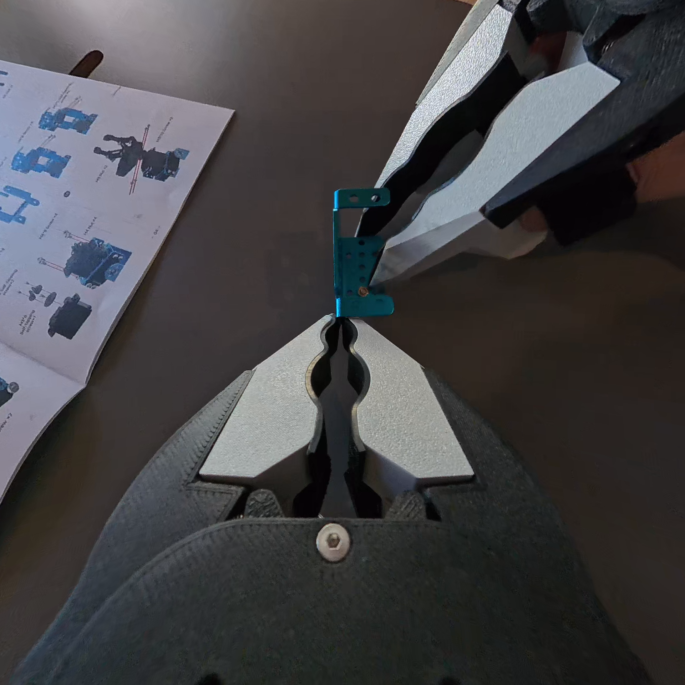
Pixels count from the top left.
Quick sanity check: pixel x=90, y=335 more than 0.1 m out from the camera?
yes
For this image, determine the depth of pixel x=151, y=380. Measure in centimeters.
Roughly 16.8 cm from the viewpoint.
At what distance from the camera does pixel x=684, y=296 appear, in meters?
Estimated at 0.140 m.
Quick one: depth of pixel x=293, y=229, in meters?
Estimated at 0.178 m.
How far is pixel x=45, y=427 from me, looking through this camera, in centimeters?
Maybe 16.2 cm.
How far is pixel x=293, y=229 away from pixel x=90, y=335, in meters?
I'd say 0.142 m.
